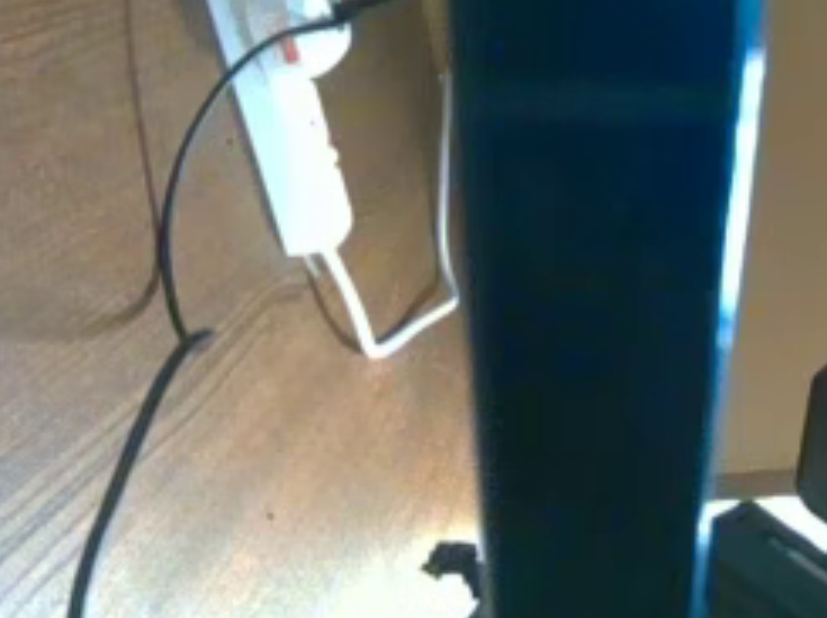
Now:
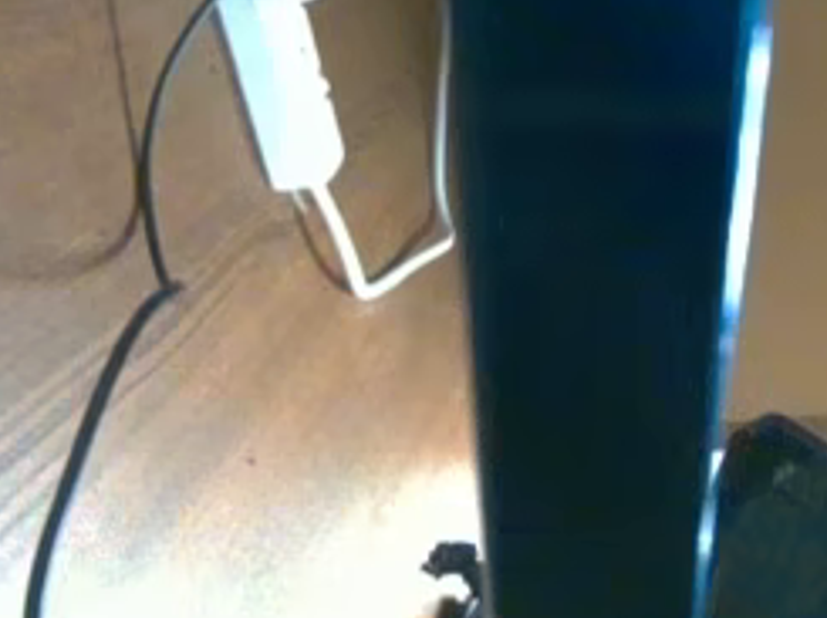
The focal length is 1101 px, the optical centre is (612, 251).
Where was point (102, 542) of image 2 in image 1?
[133, 592]
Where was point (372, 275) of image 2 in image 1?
[381, 335]
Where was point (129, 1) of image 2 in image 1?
[153, 82]
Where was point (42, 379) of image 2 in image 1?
[77, 437]
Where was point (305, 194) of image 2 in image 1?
[316, 258]
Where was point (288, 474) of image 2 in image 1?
[304, 529]
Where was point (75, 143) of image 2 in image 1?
[106, 215]
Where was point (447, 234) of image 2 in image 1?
[450, 296]
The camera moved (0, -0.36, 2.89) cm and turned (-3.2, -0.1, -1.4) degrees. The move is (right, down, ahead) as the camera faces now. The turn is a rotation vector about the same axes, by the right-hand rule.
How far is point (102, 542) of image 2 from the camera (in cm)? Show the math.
Match in image 1: (133, 592)
Lens distortion: small
Without the rotation = (133, 592) rotated by (3.2, 0.1, 1.4) degrees = (135, 514)
Disparity in x = 135 − 102 = 33 px
Pixels from centre = 135 − 612 = -477 px
Depth = (focal length × move right − pixels from centre × move ahead) / disparity = (1101 × 0 − (-477) × 2.89) / 33 = (0 − (-1378.53)) / 33 = 1378.53 / 33 = 41.8 cm
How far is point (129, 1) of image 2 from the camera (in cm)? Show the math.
Match in image 1: (153, 82)
Lens distortion: small
Without the rotation = (153, 82) rotated by (3.2, 0.1, 1.4) degrees = (156, 7)
Disparity in x = 156 − 129 = 27 px
Pixels from centre = 156 − 612 = -456 px
Depth = (focal length × move right − pixels from centre × move ahead) / disparity = (1101 × 0 − (-456) × 2.89) / 27 = (0 − (-1317.84)) / 27 = 1317.84 / 27 = 48.8 cm
